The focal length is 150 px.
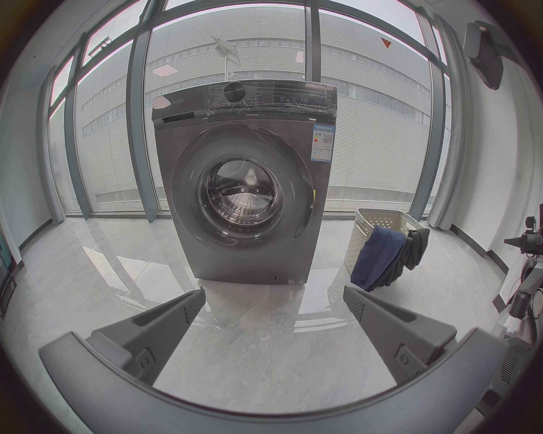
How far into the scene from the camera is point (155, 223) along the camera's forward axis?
1.209 m

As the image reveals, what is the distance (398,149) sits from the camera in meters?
1.103

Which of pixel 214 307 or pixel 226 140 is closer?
pixel 226 140

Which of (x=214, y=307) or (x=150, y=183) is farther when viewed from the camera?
(x=150, y=183)

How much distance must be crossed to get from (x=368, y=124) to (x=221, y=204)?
1.385 meters

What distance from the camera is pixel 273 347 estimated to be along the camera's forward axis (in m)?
0.447

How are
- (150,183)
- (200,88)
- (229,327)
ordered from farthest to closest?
1. (150,183)
2. (229,327)
3. (200,88)

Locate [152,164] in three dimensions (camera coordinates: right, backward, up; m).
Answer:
(-1.133, -1.121, 0.497)

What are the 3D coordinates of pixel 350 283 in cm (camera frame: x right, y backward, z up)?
(43.8, -71.0, -36.9)

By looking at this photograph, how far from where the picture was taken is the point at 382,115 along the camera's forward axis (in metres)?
0.965

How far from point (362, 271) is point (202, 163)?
0.790m

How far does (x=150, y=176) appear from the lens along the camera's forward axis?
3.799 feet

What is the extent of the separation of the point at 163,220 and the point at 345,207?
1.837 metres

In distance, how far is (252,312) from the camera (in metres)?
0.582

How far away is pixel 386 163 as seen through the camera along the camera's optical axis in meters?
1.176

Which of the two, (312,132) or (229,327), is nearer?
(312,132)

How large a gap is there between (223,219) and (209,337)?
489 mm

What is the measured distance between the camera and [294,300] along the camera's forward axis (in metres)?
0.641

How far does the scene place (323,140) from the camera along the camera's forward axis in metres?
0.396

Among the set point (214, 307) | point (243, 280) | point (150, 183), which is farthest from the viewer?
point (150, 183)

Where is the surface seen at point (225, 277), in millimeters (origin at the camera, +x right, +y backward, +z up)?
(-224, -681, -298)

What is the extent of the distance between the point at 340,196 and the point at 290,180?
1073 mm

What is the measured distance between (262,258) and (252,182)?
321 millimetres
